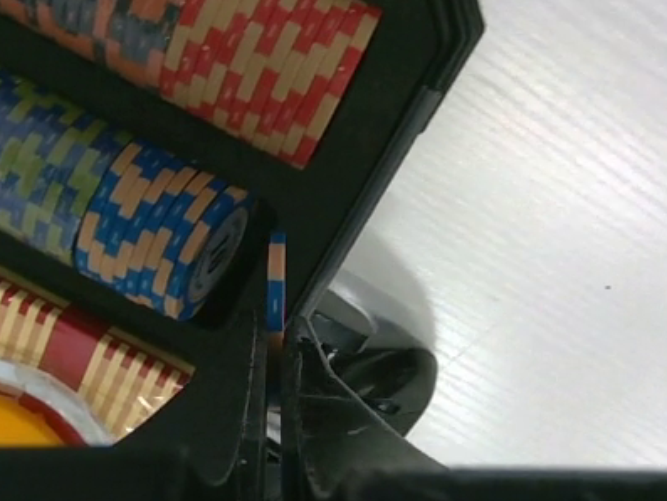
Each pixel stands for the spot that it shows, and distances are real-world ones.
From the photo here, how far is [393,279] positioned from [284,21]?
0.11 m

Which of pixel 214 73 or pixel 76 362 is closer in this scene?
pixel 214 73

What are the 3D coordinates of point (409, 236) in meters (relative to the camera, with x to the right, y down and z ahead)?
(0.024, -0.005, 0.216)

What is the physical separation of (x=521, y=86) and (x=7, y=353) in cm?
16.4

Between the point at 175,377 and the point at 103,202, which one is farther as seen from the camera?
the point at 175,377

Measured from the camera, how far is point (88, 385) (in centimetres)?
17.4

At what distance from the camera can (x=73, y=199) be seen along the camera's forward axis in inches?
5.73

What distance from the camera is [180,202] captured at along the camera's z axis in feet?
0.49

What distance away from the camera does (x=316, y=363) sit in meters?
0.11

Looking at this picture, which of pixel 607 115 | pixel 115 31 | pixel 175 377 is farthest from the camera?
pixel 607 115

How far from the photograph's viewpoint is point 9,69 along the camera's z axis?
0.497 feet

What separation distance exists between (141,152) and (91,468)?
0.423 ft

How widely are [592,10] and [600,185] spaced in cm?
5.0

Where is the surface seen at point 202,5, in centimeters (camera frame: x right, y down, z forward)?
(-2.6, -4.9, 12.9)

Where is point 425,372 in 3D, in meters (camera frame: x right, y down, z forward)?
(0.030, 0.040, 0.218)

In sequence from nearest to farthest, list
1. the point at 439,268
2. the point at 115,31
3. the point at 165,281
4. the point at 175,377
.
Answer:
1. the point at 115,31
2. the point at 165,281
3. the point at 175,377
4. the point at 439,268

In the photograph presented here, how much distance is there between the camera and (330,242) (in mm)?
161

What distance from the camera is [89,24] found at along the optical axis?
0.13m

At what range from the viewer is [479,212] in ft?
0.69

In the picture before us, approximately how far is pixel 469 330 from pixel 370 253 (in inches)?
1.70

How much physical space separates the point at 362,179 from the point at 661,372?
0.14 meters

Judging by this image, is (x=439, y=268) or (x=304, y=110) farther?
(x=439, y=268)

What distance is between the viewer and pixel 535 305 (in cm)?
22.1
